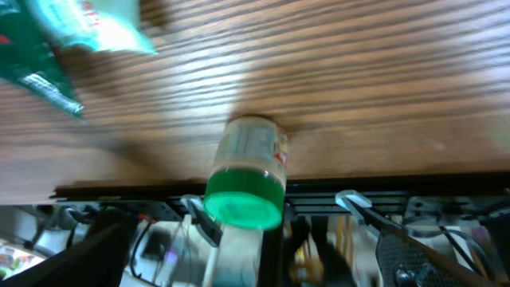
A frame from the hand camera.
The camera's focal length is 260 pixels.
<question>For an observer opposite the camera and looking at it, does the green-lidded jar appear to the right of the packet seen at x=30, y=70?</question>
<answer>no</answer>
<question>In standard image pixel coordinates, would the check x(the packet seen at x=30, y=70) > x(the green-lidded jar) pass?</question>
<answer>no</answer>
